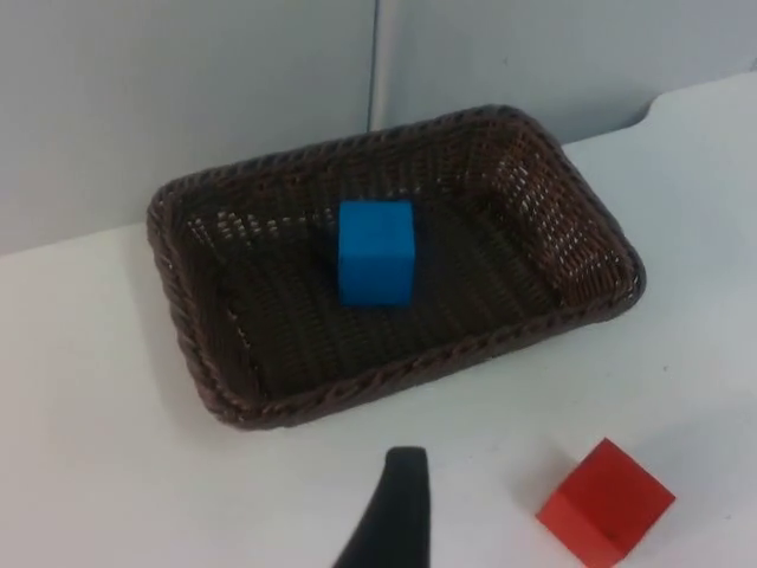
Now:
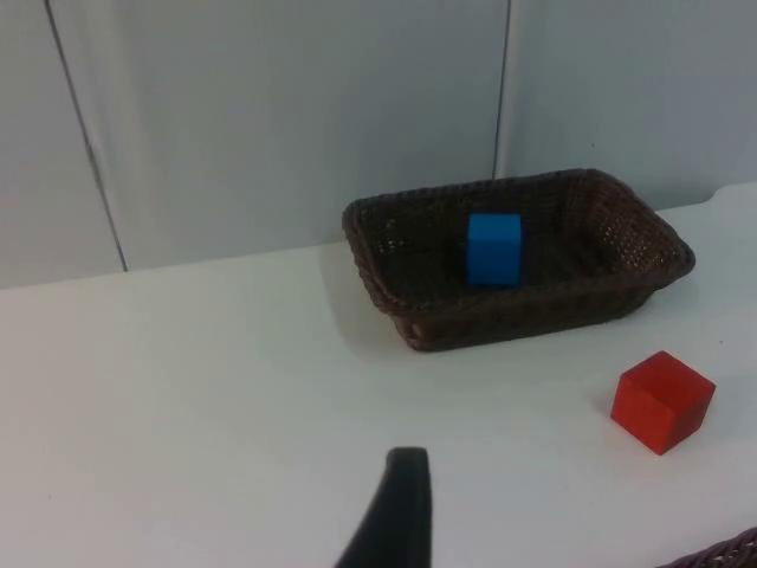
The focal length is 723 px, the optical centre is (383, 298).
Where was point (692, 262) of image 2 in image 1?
[643, 283]
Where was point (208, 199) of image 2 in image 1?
out of view
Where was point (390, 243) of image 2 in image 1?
[227, 236]
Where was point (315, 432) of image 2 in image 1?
out of view
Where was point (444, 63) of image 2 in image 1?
out of view
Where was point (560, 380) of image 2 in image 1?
[469, 455]
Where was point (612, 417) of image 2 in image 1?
[538, 517]
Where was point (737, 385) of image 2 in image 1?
[686, 439]
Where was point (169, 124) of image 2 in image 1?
out of view
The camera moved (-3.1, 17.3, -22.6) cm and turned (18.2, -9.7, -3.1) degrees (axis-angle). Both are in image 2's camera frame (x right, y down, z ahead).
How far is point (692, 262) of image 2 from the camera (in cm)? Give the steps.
Same point in image 1: (643, 283)
Lens distortion: small
Corrected for the turn = (643, 283) rotated by (-18.2, 9.7, 3.1) degrees = (804, 549)
Shift in y = 549 − 262 = 287 px
Pixels from centre = 549 − 298 = 251 px
Depth = (focal length × move down − pixels from centre × move ahead) / shift = (723 × 17.3 − 251 × (-22.6)) / 287 = (12507.9 − (-5672.6)) / 287 = 18180.5 / 287 = 63.3 cm
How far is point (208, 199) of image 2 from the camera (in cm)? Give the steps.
Same point in image 1: out of view, so can't triangulate
Depth ≈ 72.0 cm
